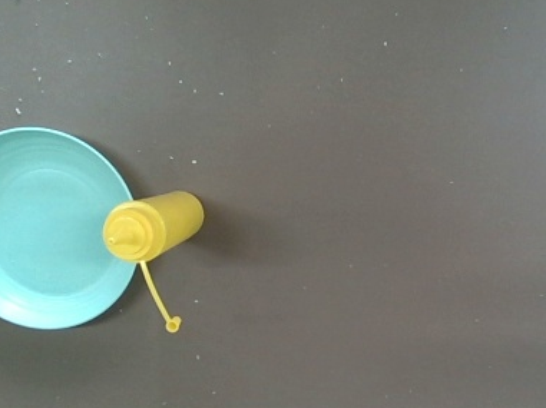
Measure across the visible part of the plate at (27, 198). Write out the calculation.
Real span ≈ 19.9 cm
Edge pixels: (31, 127), (39, 329)
Span in the image = sqrt((39 - 31)^2 + (329 - 127)^2) = 202 px
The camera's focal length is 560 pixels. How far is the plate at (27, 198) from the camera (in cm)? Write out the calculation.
Depth = focal length * real span / span in the image = 560 * 19.9 / 202 = 55.2 cm
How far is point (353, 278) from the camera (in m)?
0.563
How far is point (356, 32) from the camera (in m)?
0.522
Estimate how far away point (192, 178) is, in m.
0.548
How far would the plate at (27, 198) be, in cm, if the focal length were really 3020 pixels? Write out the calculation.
Depth = focal length * real span / span in the image = 3020 * 19.9 / 202 = 297.5 cm
